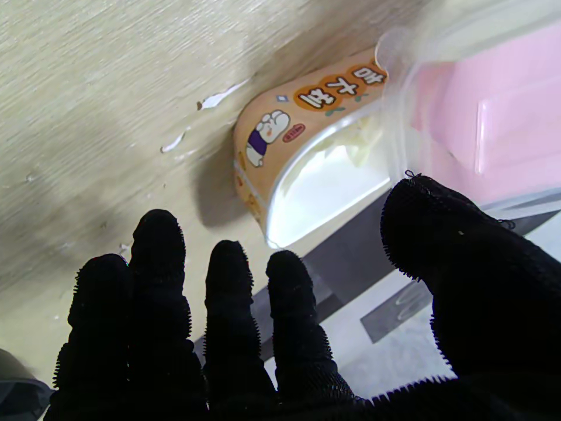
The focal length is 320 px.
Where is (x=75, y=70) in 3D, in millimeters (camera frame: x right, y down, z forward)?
(-81, -55, 120)

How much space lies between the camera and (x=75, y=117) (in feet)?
0.43

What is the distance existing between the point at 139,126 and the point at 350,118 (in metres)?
0.11

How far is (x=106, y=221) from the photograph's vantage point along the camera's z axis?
0.19 metres

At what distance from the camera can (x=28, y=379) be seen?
19.8cm

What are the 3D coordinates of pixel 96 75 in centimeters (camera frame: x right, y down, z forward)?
(-7.6, -5.6, 12.6)

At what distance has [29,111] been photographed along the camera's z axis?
119 mm

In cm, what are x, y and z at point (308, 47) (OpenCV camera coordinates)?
(1.6, -9.8, 19.3)

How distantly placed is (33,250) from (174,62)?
129 mm

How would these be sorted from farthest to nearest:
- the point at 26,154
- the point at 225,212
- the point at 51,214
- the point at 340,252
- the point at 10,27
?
the point at 340,252, the point at 225,212, the point at 51,214, the point at 26,154, the point at 10,27

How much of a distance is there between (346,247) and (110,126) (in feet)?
1.45

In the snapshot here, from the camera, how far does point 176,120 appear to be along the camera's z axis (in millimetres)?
168

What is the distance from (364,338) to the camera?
1.515ft

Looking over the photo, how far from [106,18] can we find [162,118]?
5.4cm

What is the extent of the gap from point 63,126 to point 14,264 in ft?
0.30

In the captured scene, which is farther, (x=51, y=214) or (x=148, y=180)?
(x=148, y=180)

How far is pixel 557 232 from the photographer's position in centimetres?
48.3

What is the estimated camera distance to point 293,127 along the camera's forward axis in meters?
0.18

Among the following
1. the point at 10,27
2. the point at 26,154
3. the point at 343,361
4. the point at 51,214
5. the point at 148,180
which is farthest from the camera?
the point at 343,361

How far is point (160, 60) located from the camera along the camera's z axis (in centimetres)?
14.0

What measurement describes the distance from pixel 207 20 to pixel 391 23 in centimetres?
14.6

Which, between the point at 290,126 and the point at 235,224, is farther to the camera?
the point at 235,224

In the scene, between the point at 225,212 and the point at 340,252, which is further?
the point at 340,252
